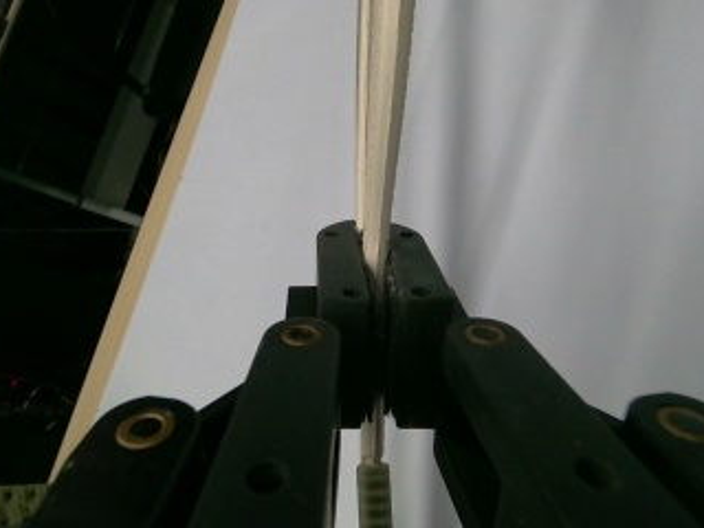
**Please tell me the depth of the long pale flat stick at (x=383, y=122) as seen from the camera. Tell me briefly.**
Looks like 80mm.

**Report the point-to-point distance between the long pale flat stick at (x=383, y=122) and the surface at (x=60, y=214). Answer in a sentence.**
It's about 1678mm.

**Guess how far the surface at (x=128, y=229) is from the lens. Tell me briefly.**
Close to 1659mm.

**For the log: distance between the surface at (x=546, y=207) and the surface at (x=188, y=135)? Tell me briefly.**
Around 371mm.

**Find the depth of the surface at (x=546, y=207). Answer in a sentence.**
The surface at (x=546, y=207) sits about 173mm away.

